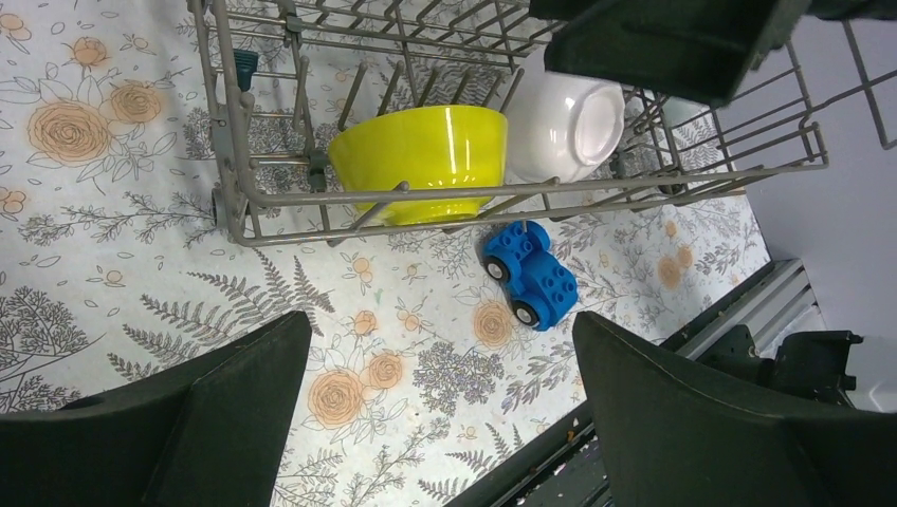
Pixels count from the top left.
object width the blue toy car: 5 cm
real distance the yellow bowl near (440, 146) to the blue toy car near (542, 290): 19 cm
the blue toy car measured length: 9 cm
